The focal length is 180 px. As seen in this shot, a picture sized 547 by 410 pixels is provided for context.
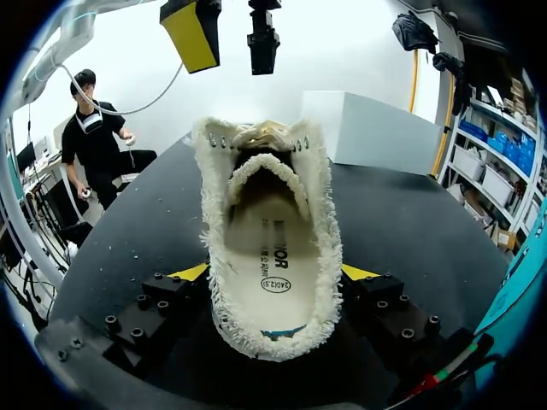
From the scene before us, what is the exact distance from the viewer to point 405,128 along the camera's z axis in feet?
0.922

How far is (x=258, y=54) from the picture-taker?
0.411ft

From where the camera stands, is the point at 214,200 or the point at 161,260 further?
the point at 161,260

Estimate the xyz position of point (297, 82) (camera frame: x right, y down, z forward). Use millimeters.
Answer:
(185, -998, 1248)

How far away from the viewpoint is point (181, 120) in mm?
1313

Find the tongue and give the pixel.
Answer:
(264, 171)

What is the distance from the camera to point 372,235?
0.552 feet

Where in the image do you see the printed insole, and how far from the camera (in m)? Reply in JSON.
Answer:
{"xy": [271, 248], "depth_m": 0.118}

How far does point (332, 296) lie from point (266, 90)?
1.544 meters

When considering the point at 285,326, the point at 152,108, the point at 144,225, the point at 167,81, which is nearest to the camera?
the point at 285,326

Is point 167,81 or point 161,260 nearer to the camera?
point 161,260

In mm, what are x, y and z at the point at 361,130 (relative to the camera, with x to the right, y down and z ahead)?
(162, -136, 291)

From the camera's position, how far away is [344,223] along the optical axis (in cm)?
18.3

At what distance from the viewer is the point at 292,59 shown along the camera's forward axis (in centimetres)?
112.5

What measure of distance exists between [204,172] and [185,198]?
12.8cm

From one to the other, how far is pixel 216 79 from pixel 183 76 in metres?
0.305

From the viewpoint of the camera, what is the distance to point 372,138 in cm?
30.0

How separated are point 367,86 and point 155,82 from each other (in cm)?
192.1

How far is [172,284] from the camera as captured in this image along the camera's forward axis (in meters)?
0.069
